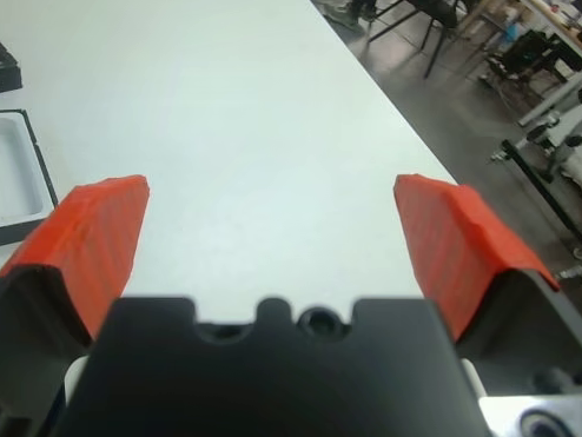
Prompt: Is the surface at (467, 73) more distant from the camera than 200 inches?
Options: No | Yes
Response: No

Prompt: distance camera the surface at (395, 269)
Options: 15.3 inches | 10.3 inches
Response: 15.3 inches

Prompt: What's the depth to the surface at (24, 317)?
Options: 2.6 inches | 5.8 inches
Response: 2.6 inches

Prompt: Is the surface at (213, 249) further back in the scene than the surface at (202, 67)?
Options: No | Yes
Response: No

